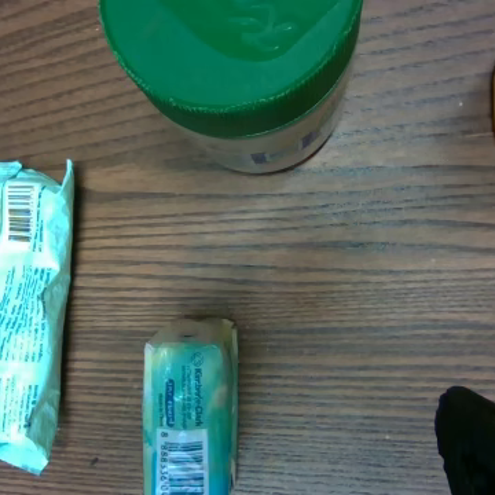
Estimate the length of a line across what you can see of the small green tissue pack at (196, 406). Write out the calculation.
Real size ≈ 3.2 cm
Edges: (143, 406), (237, 406)
Apparent size = 237 − 143 = 94 px
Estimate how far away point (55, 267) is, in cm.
18.4
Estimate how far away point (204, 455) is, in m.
0.139
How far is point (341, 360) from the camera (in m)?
0.181
